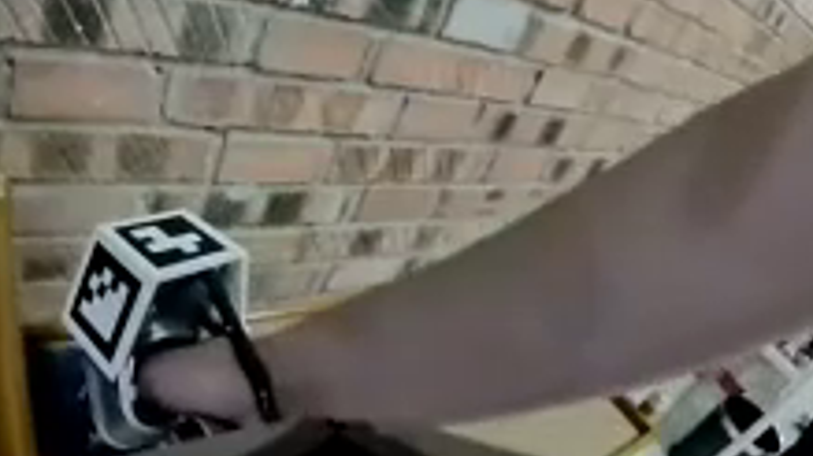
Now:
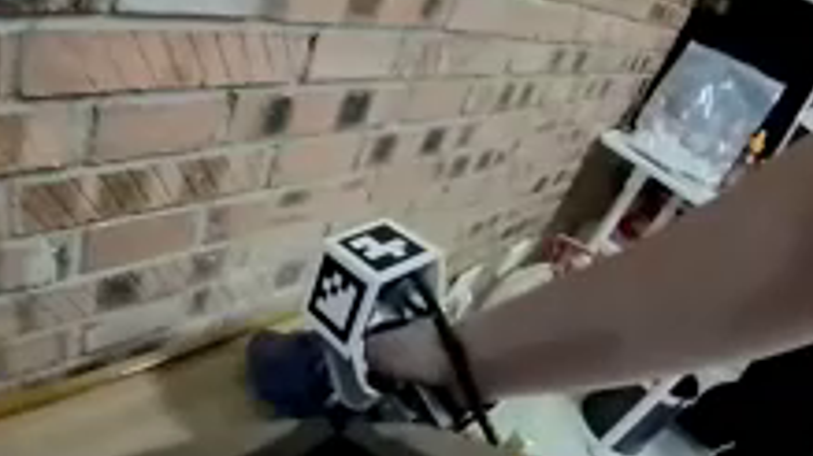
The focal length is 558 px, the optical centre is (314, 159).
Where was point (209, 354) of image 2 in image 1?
hidden
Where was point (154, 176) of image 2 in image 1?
[420, 155]
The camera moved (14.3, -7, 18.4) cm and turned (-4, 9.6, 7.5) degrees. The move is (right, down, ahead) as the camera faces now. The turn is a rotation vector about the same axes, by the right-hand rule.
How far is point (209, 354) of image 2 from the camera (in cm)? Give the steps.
Match in image 1: hidden, so can't triangulate
Estimated depth: about 51.4 cm
